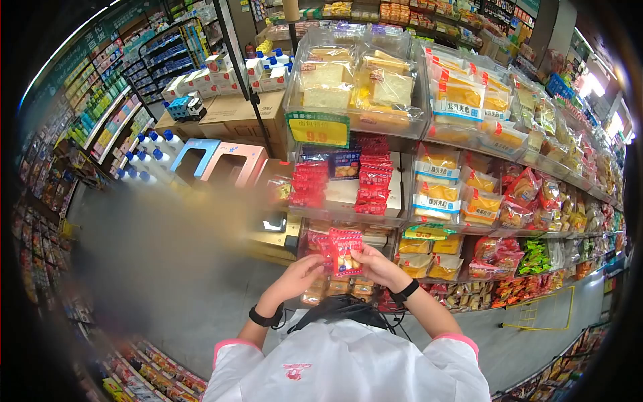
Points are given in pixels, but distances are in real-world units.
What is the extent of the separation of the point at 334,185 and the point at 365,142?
14.5cm

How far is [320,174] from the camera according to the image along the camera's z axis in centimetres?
49.6

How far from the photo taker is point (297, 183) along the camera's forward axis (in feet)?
1.636

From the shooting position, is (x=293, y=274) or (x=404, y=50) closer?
(x=293, y=274)

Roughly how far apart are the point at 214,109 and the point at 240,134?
0.493 ft

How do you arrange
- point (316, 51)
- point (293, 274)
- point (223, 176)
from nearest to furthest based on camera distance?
1. point (293, 274)
2. point (316, 51)
3. point (223, 176)

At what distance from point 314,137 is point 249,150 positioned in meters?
0.294

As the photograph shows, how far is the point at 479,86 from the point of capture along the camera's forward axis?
314 millimetres

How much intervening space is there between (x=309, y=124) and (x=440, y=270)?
0.626 metres

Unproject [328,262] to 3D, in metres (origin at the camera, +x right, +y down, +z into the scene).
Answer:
(0.009, 0.156, 0.434)

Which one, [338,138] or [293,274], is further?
[338,138]

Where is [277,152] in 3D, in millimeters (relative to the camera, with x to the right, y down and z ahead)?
(-177, -147, 762)

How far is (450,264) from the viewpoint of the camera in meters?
0.587

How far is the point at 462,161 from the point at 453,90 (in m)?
0.229

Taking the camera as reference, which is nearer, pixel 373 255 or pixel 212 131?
pixel 373 255

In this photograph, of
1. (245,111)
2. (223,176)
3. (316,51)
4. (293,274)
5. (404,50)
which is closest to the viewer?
(293,274)

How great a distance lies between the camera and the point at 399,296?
1.309 feet

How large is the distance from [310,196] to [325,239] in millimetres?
107

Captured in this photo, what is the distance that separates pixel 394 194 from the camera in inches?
21.50

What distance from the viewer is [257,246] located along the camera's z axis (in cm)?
97.6

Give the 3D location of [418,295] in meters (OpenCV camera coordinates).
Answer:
(0.199, 0.220, 0.365)

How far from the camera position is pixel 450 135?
14.85 inches

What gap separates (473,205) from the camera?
17.42 inches
